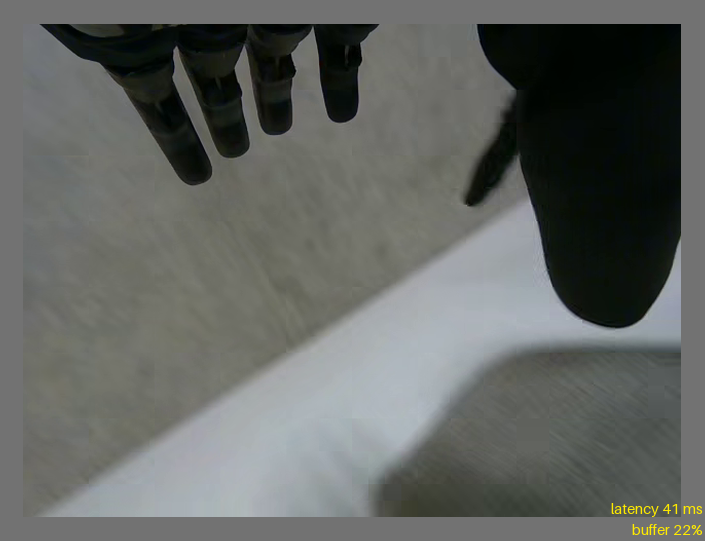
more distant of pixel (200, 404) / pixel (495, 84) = pixel (495, 84)
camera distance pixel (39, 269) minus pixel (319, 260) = -16 cm
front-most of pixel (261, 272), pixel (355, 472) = pixel (355, 472)
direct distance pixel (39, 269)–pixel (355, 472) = 48 cm
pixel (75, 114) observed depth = 53 cm
